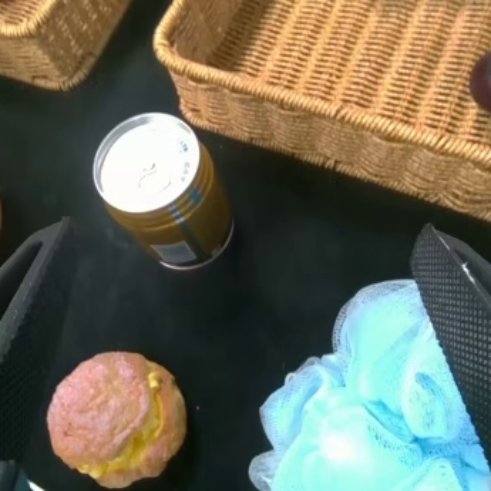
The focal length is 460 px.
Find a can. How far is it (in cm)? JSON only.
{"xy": [154, 171], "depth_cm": 24.5}
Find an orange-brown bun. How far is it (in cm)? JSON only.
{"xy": [117, 407], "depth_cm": 24.6}
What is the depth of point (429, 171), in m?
0.265
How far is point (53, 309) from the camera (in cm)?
10.7
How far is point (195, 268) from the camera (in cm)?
31.6
